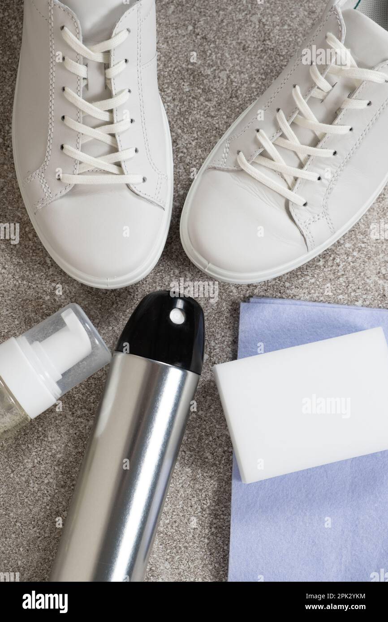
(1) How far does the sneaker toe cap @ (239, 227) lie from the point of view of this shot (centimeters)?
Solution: 42.1 centimeters.
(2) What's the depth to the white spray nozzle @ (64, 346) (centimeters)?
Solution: 39.5 centimeters.
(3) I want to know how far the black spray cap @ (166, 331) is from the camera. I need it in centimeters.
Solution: 39.7 centimeters.
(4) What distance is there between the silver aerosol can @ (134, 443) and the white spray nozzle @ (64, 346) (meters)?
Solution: 0.073 meters.
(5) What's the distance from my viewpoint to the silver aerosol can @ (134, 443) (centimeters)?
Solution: 39.7 centimeters.
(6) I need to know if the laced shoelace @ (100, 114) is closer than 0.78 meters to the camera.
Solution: Yes.
